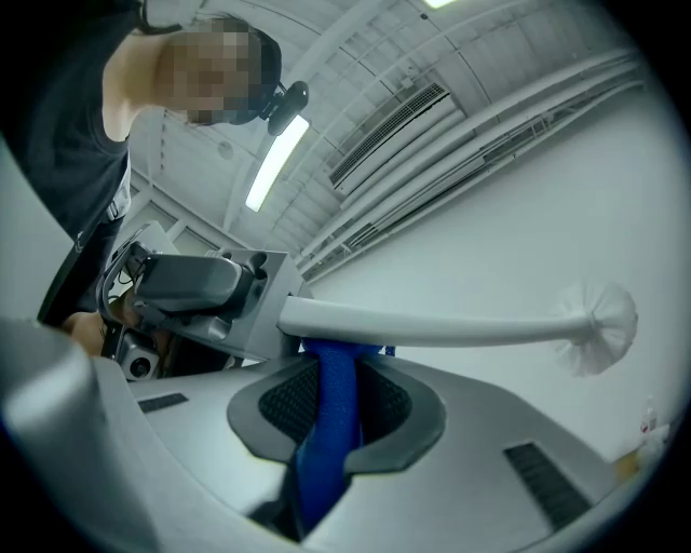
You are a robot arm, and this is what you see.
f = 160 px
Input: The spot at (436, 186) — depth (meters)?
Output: It's roughly 1.269 m from the lens.
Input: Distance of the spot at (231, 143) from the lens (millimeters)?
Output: The camera is 1139 mm from the spot at (231, 143).
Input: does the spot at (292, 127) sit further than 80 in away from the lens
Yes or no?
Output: No.
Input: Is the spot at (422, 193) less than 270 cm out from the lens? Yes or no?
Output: Yes.
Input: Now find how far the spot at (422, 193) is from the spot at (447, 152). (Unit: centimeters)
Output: Roughly 42.7 cm in a straight line.
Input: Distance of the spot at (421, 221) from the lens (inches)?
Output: That's 57.6 in.
